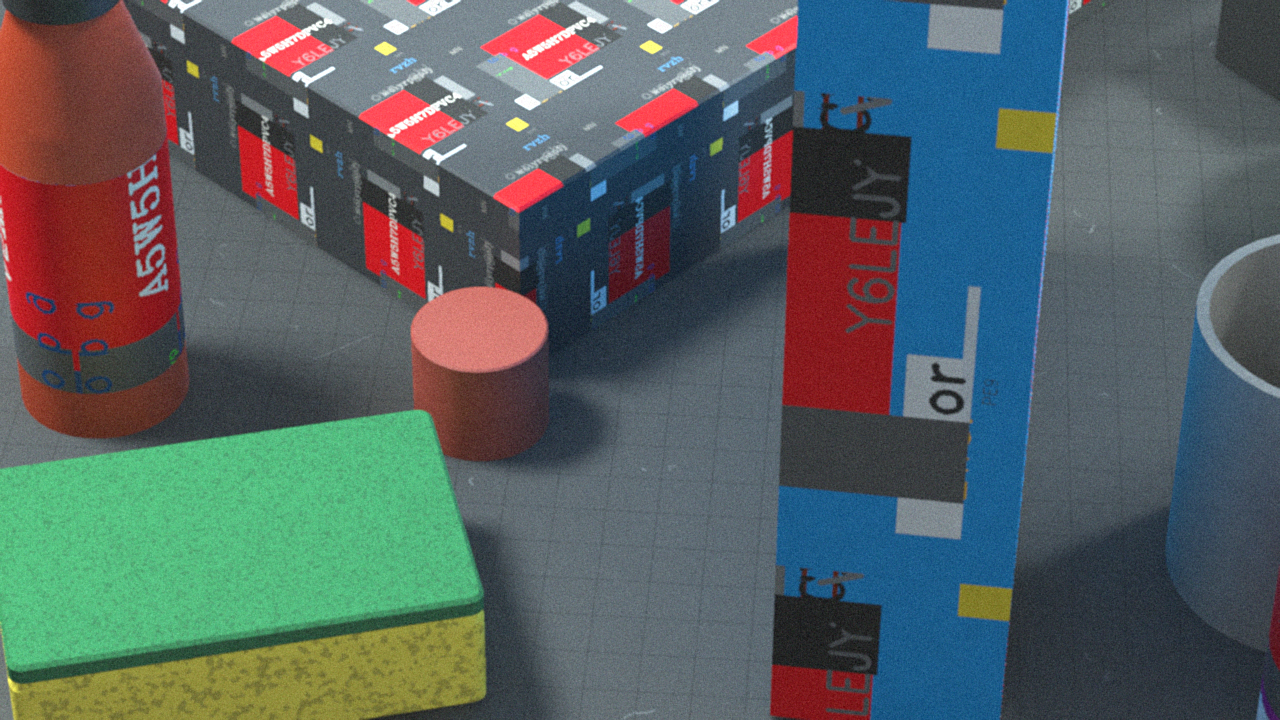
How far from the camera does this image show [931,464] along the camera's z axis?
2.701 feet

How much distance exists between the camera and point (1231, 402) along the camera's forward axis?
86.4 centimetres

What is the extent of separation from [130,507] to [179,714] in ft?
0.180

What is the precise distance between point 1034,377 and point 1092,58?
0.503ft

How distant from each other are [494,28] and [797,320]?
0.234 metres

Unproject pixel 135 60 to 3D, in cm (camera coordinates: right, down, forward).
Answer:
(-12.3, -7.3, 90.4)

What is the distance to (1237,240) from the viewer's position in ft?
3.373

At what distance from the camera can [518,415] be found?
3.103 feet

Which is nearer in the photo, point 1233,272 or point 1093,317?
point 1233,272

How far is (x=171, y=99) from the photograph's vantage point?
104.1 centimetres

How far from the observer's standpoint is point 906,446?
0.821 meters

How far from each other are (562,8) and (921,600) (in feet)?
0.796

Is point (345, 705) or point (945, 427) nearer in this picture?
point (945, 427)

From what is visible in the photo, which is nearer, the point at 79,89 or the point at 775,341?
the point at 79,89

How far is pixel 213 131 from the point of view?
1.033 m

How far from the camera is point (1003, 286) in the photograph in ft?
2.591

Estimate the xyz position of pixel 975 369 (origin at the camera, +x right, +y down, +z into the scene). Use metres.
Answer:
(0.073, 0.002, 0.805)
